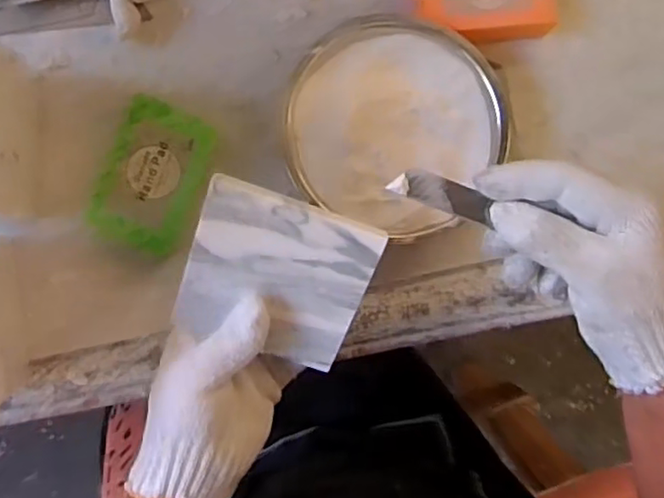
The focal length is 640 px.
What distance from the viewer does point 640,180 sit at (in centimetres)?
47.4

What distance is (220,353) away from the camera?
366mm

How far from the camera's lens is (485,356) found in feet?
4.36

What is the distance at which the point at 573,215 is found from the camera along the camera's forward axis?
350 mm

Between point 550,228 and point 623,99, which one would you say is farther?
point 623,99

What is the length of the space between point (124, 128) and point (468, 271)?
10.24 inches

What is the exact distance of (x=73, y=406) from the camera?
464 mm

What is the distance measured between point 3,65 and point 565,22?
378 millimetres

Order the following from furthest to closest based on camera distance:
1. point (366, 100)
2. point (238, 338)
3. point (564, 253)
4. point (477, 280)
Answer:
point (477, 280), point (366, 100), point (238, 338), point (564, 253)

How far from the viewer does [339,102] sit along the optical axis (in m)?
0.43

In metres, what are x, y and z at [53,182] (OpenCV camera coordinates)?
(-0.191, -0.046, 0.446)

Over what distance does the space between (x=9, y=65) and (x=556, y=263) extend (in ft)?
1.11

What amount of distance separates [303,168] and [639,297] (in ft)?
0.72

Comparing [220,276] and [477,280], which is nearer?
[220,276]

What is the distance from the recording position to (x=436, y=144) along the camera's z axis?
1.429 ft

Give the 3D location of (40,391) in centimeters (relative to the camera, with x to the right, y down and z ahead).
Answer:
(-20.3, 9.9, 45.4)

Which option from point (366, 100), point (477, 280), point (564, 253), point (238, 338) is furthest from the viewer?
point (477, 280)

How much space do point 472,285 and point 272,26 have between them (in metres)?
0.24

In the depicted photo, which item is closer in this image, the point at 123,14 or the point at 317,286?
the point at 317,286

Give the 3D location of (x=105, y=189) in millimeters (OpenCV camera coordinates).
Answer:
(-147, -39, 421)

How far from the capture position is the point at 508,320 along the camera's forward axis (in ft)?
1.60

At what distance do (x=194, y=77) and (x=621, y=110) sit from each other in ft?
1.03

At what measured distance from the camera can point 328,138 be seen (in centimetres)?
42.9
